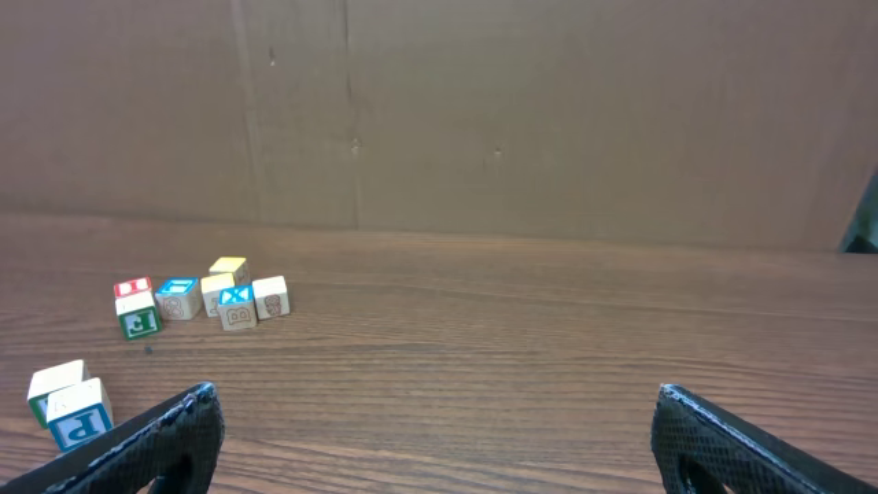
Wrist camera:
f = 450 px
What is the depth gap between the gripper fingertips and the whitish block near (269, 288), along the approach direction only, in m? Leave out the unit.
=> 0.307
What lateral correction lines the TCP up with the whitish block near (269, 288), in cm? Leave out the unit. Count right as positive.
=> -16.5
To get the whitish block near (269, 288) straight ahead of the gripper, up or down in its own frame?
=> down
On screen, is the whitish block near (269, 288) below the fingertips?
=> no
